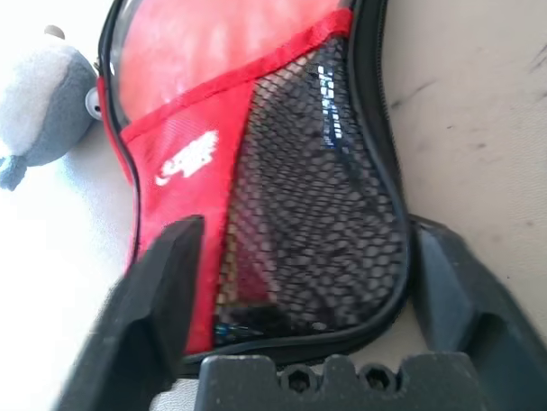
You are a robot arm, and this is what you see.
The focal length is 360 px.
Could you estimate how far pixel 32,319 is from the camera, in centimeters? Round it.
21 centimeters

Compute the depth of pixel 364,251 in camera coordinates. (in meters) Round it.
0.12 meters

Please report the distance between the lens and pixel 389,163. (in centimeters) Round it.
13 centimeters

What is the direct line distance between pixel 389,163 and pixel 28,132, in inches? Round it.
8 inches

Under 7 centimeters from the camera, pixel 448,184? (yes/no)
No

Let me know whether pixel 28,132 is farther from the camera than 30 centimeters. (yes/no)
No

